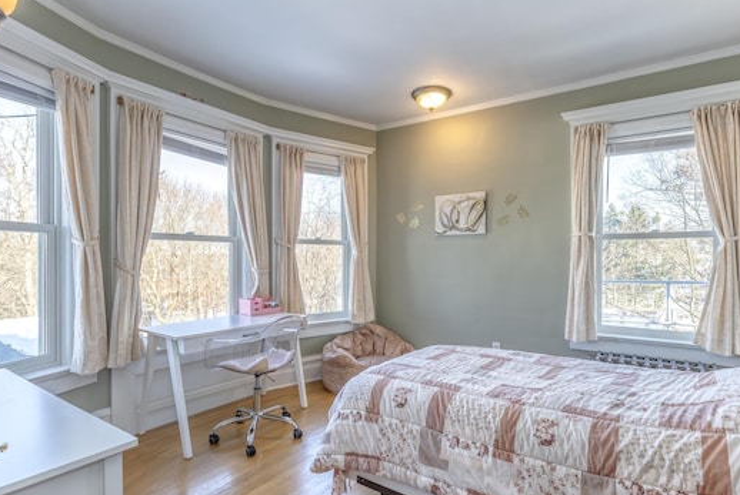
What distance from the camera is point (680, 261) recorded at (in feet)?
9.94

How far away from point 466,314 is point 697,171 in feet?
7.11

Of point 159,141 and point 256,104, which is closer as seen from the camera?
point 159,141

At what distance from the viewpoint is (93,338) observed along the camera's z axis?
2.66 m

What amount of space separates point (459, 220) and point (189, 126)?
8.07 ft

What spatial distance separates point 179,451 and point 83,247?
1.41 meters

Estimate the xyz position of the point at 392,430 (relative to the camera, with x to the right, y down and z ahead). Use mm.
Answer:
(99, 795, 1776)

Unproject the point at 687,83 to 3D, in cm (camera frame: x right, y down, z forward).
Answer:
(232, -120, 299)

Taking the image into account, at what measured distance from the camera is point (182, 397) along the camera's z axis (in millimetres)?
2699

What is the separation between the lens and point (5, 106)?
2.44m

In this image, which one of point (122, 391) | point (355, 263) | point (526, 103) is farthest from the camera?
point (355, 263)

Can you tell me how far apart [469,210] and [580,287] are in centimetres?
123

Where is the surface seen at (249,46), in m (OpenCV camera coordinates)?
(-0.81, -1.36, 2.96)

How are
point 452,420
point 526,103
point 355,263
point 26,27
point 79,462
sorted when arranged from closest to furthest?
point 79,462, point 452,420, point 26,27, point 526,103, point 355,263

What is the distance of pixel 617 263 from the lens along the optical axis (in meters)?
3.27

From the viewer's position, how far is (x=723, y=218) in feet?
9.05

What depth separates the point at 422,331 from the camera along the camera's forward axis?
432 centimetres

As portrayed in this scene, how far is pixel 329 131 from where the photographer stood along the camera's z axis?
172 inches

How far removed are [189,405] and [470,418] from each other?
2.54 meters

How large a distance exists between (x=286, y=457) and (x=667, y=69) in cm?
384

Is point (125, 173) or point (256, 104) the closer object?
point (125, 173)

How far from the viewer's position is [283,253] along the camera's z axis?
393 centimetres

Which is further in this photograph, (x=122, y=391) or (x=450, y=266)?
(x=450, y=266)
